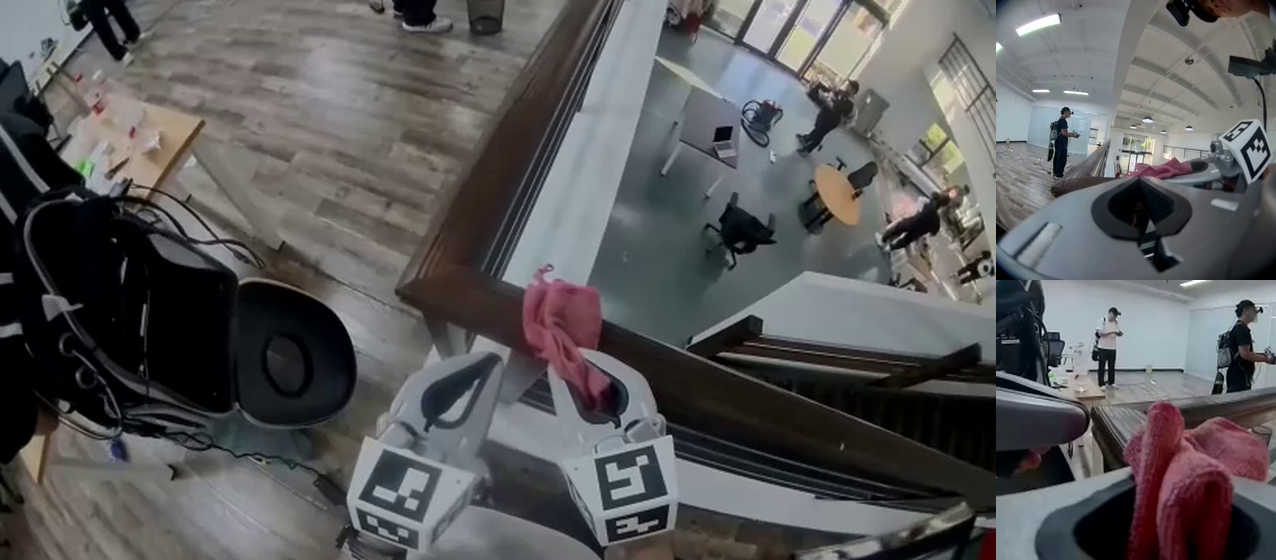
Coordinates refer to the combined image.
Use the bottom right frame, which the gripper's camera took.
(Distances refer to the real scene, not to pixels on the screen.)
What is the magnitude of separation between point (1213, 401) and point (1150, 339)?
5.666 m

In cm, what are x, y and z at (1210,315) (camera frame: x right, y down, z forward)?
(214.4, -301.5, 491.2)

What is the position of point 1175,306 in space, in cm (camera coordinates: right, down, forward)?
(114.1, -347.1, 528.7)

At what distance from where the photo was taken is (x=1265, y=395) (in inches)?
15.65

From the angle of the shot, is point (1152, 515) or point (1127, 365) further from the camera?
point (1127, 365)

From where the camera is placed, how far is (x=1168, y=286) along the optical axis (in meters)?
4.864

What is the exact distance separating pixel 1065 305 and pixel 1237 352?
14.585 feet

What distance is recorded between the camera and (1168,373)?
603.9cm

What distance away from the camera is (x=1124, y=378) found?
5081 millimetres

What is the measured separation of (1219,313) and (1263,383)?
7.830ft

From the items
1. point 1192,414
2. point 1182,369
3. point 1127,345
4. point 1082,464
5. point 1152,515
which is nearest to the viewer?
point 1152,515

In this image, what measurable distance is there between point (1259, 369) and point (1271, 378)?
0.366 m

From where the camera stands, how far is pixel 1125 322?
5055mm

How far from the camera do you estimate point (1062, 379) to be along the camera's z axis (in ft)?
4.629

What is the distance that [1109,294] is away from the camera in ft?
15.074

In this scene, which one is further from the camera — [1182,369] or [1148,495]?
[1182,369]

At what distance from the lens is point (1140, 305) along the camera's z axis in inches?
195.54
